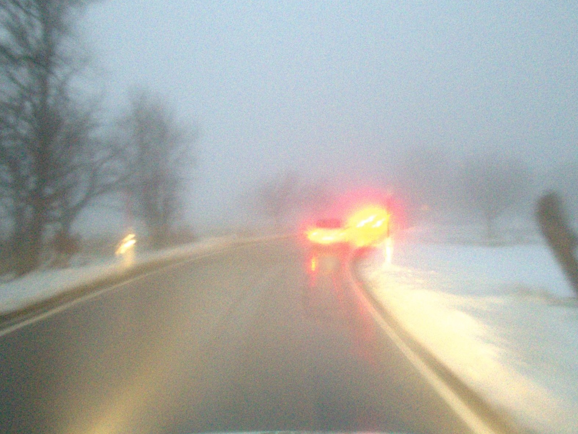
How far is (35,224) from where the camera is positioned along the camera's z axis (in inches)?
595

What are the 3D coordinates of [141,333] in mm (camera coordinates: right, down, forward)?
(-1849, 1396, 7362)

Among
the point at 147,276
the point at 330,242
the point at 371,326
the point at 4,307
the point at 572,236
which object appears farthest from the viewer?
the point at 330,242

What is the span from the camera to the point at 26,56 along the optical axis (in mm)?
10726

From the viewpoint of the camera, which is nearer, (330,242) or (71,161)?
(71,161)

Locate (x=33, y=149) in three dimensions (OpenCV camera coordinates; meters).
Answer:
(-6.66, -1.66, 15.21)

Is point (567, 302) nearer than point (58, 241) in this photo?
Yes

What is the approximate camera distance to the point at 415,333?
8094mm

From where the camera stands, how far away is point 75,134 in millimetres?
15645

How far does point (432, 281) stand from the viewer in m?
12.7

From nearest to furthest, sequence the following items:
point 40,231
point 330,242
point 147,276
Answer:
point 147,276 < point 40,231 < point 330,242

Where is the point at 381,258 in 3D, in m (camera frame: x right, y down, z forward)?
(2.40, 1.02, 15.50)

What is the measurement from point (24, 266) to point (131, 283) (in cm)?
434

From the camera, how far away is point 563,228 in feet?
33.5

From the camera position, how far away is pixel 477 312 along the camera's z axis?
8635 millimetres

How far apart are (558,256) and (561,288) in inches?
119

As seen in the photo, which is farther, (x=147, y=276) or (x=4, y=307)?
(x=147, y=276)

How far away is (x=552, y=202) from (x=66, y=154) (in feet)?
49.0

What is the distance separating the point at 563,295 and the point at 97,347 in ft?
29.1

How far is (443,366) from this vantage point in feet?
21.8

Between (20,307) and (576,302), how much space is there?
937cm

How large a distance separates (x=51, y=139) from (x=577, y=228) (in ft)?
41.2

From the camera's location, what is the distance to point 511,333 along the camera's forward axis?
7163 millimetres
